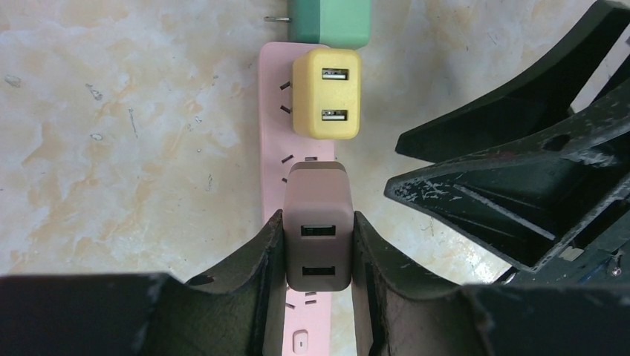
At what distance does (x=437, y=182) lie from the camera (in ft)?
0.514

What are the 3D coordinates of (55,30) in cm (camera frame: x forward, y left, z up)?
(17.2, 14.4, 8.0)

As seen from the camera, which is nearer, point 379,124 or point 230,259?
point 230,259

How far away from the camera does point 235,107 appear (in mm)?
203

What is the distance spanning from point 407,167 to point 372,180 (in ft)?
0.096

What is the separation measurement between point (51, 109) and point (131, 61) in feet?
0.169

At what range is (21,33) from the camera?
16.9 cm

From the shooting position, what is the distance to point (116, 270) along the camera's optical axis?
0.206 metres

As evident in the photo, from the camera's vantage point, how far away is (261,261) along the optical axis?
8.8 centimetres

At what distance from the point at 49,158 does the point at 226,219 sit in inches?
4.22

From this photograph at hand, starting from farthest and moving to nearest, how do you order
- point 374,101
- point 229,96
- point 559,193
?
point 374,101 > point 229,96 > point 559,193

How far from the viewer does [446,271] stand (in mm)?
273

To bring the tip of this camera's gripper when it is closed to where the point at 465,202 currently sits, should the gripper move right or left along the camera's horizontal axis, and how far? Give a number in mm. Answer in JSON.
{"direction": "right", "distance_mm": 72}

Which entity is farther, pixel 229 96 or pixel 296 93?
pixel 229 96

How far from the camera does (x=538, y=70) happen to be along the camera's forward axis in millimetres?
161

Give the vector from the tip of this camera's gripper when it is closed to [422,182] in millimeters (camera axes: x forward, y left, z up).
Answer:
(11, -51, 17)

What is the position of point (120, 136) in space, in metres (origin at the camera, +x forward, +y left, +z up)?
(0.191, 0.120, 0.025)

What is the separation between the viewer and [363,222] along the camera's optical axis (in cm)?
12.6

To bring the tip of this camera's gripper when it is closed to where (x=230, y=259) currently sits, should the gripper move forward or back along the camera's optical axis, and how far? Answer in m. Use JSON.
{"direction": "back", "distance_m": 0.060}

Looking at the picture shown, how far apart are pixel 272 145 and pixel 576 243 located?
6.21 inches

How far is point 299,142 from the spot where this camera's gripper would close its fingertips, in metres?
0.058

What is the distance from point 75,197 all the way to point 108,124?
0.162ft

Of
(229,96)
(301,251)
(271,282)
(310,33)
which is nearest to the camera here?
(271,282)

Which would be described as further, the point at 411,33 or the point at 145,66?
the point at 411,33

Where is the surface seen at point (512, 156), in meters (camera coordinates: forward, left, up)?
(0.131, -0.079, 0.009)

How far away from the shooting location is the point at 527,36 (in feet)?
0.796

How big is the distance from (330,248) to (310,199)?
1.9 centimetres
